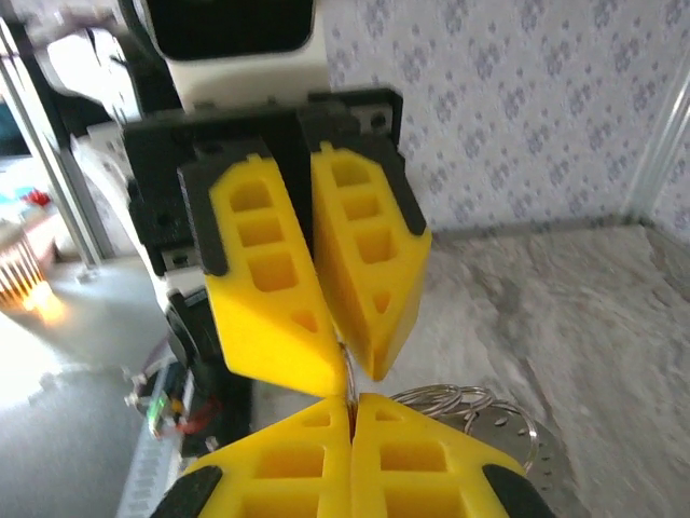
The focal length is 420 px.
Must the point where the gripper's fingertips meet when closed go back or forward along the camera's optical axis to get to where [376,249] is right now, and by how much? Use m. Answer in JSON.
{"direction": "forward", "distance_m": 0.020}

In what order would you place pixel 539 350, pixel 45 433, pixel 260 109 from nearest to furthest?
1. pixel 260 109
2. pixel 45 433
3. pixel 539 350

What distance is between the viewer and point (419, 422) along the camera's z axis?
3.06 inches

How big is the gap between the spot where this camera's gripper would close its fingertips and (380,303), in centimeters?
2.7

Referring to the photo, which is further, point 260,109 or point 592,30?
point 592,30

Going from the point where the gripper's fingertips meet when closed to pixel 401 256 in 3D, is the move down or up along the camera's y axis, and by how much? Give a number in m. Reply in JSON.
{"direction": "up", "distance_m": 0.036}

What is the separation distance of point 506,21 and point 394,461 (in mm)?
703

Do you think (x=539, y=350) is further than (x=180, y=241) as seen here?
Yes

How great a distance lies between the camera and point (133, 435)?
460mm

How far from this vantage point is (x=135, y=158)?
0.126 meters

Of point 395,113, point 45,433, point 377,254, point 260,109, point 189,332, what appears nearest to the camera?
point 377,254

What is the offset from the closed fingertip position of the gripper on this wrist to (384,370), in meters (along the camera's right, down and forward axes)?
(0.008, -0.009, 0.008)

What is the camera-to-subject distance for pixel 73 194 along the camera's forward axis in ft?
2.173

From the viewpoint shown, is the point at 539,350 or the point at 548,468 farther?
the point at 539,350

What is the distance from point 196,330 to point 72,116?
0.244 meters

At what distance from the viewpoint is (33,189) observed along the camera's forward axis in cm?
88.8

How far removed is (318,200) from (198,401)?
0.435 meters

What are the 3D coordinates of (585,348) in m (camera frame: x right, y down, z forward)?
(0.313, 0.116, 0.547)

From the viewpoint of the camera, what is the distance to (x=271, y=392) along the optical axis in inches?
19.80

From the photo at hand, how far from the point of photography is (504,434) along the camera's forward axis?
1.379ft

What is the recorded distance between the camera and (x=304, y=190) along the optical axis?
148 millimetres

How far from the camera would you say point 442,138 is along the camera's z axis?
70.7 centimetres

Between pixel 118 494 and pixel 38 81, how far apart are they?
39.9 centimetres

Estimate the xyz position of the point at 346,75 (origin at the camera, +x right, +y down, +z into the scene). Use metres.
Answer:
(0.000, -0.276, 0.628)

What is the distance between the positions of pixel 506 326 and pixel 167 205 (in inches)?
21.13

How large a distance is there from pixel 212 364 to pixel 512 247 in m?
0.549

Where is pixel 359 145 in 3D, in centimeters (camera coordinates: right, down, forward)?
(0.4, -3.4, 12.7)
